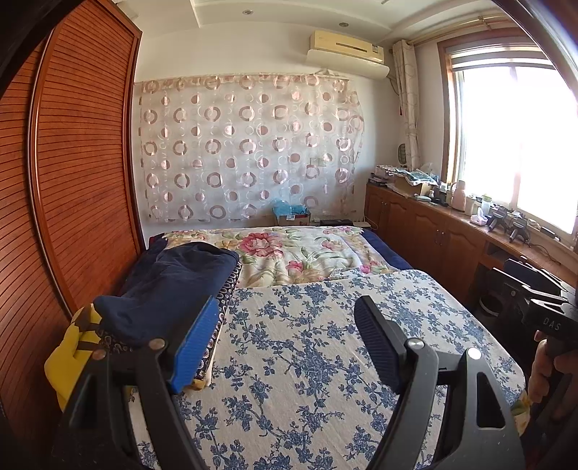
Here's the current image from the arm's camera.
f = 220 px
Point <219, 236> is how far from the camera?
137 centimeters
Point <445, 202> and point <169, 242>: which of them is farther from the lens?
point <445, 202>
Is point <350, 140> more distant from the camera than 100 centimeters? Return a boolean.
true
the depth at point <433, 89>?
142 centimeters
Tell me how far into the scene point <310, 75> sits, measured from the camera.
170 centimeters
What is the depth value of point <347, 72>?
173 centimeters
